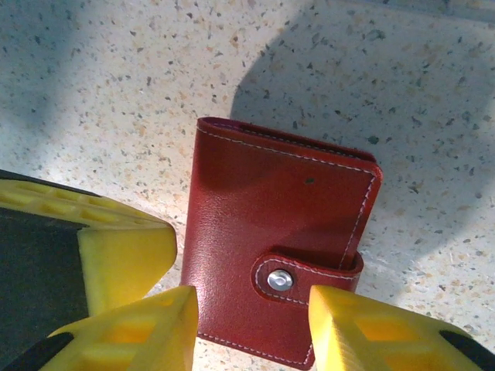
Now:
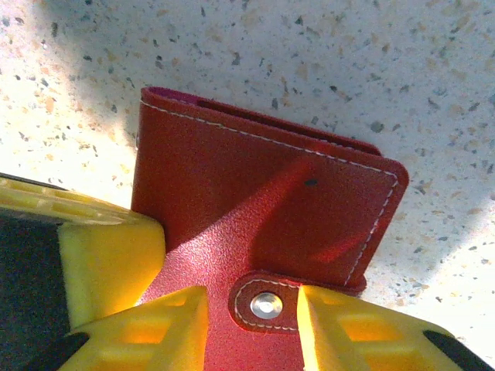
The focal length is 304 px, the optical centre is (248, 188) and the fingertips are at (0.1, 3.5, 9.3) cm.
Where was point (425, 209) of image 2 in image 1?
[420, 205]
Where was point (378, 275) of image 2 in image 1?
[385, 263]
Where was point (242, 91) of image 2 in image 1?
[271, 117]
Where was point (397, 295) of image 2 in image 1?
[404, 282]
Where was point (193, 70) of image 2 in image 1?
[237, 103]
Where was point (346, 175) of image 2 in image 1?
[335, 174]
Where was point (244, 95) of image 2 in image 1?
[272, 119]
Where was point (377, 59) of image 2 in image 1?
[369, 89]
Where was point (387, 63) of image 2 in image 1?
[376, 92]
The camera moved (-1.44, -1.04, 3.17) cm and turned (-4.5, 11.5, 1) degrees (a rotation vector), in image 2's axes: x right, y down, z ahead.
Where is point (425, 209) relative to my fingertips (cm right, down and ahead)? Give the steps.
In image 1: (420, 205)
Lens distortion: small
Without the rotation = (420, 205) rotated by (4.5, -11.5, -1) degrees = (347, 178)
Shift in x = 347 - 425 = -78 px
Pixels from centre = 347 - 248 = 99 px
Depth = (focal length × move right - pixels from centre × move ahead) / shift = (304 × (-1.44) - 99 × 3.17) / (-78) = (-437.76 - 313.83) / (-78) = -751.59 / (-78) = 9.6 cm
Right of the camera = (x - centre x) × depth / focal length = (425 - 248) × 9.6 / 304 = 5.6 cm
Down from the camera = (y - centre y) × depth / focal length = (209 - 188) × 9.6 / 304 = 0.7 cm
From the fingertips = (right, down, depth) - fingertips = (5.6, 0.7, 9.6) - (0.1, 3.5, 9.3) = (5.5, -2.8, 0.3) cm
Between the fingers? no
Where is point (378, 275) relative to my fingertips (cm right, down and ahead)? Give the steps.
In image 1: (385, 263)
Lens distortion: small
Without the rotation = (385, 263) rotated by (4.5, -11.5, -1) degrees = (316, 232)
Shift in x = 316 - 378 = -62 px
Pixels from centre = 316 - 248 = 68 px
Depth = (focal length × move right - pixels from centre × move ahead) / shift = (304 × (-1.44) - 68 × 3.17) / (-62) = (-437.76 - 215.56) / (-62) = -653.32 / (-62) = 10.5 cm
Right of the camera = (x - centre x) × depth / focal length = (378 - 248) × 10.5 / 304 = 4.5 cm
Down from the camera = (y - centre y) × depth / focal length = (275 - 188) × 10.5 / 304 = 3.0 cm
From the fingertips = (right, down, depth) - fingertips = (4.5, 3.0, 10.5) - (0.1, 3.5, 9.3) = (4.4, -0.5, 1.2) cm
Between the fingers? maybe
